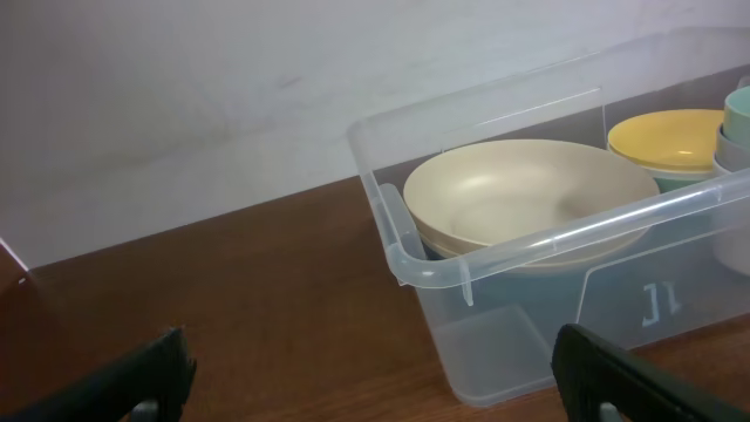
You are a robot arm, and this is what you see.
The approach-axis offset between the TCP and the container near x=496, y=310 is 3.4 in.
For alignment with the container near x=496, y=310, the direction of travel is right.
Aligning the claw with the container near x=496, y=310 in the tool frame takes 2.5 in to the right and 2.4 in down.
